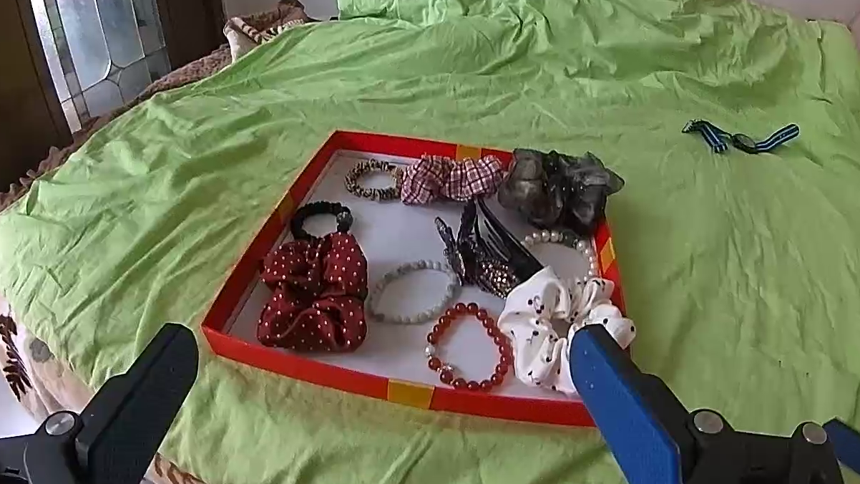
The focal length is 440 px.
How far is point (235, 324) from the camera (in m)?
0.28
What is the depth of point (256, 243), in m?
0.32
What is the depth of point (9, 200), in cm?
46.2
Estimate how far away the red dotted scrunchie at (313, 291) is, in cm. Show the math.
Actual span ~ 6.2 cm
Edges: (273, 290), (367, 292)
Span in pixels = sqrt((367 - 273)**2 + (292 - 290)**2) = 94 px
Depth = focal length * actual span / span in pixels = 440 * 6.2 / 94 = 29.0 cm
